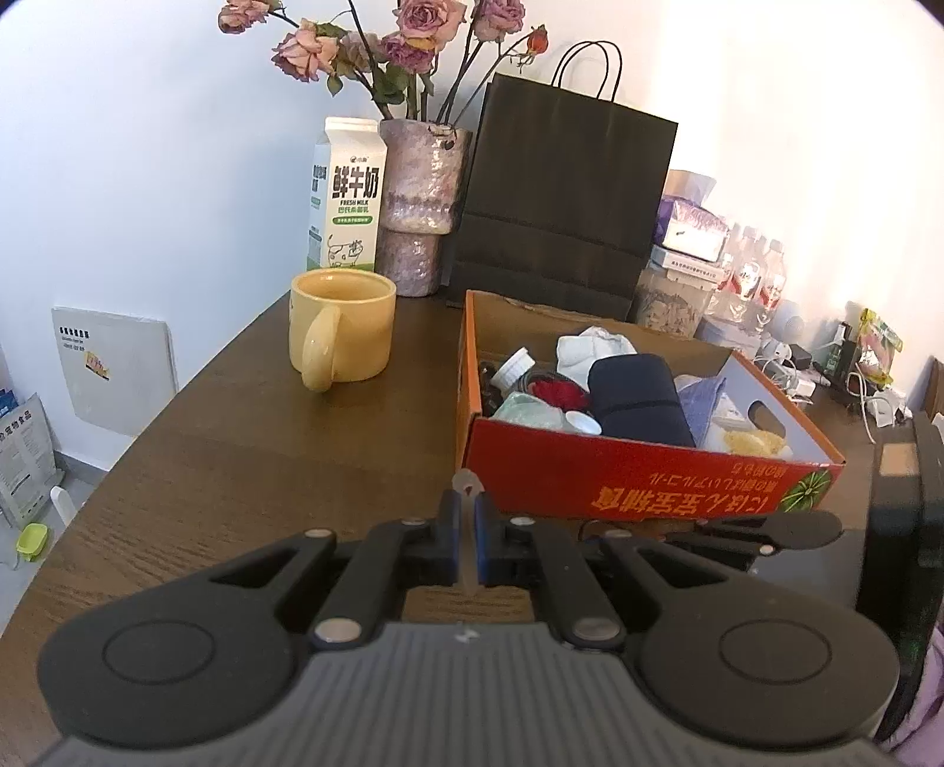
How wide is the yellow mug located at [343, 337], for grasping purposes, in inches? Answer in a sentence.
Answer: A grasp on the yellow mug located at [343, 337] requires a jaw opening of about 3.7 in.
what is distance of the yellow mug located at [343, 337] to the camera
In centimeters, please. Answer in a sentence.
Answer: The estimated depth of the yellow mug located at [343, 337] from the camera is 35.1 cm.
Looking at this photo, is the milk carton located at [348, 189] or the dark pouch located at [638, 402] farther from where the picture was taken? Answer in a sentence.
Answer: Comparing how far the milk carton located at [348, 189] and the dark pouch located at [638, 402] are from the camera, the farther is the milk carton.
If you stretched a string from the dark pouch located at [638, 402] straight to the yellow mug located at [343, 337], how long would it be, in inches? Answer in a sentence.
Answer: The actual distance between the dark pouch located at [638, 402] and the yellow mug located at [343, 337] is close to 9.5 in.
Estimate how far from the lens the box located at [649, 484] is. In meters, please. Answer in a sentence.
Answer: The box located at [649, 484] has a depth from the camera of 0.263 m.
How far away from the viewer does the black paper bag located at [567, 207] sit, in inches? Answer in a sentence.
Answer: The z-distance from the camera to the black paper bag located at [567, 207] is 20.9 in.
